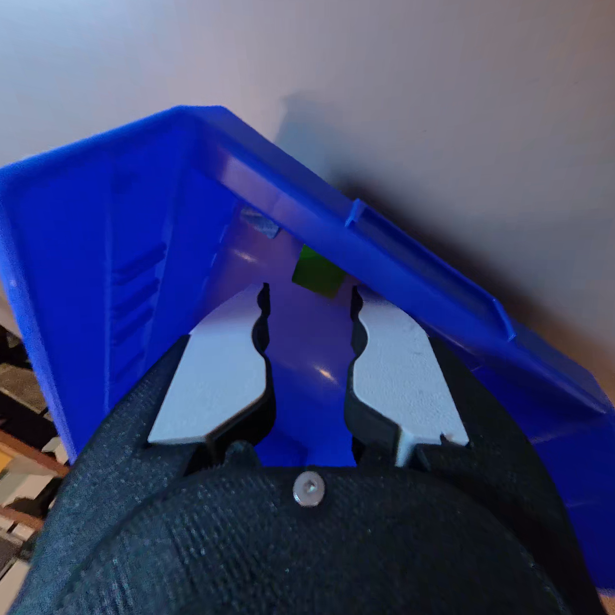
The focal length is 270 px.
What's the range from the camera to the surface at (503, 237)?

approximately 5.0 in

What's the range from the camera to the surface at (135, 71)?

approximately 4.9 in

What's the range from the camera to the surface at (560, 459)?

approximately 4.6 in

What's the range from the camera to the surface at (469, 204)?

approximately 4.8 in

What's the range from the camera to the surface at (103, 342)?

approximately 4.9 in

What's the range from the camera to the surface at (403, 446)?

approximately 2.5 in

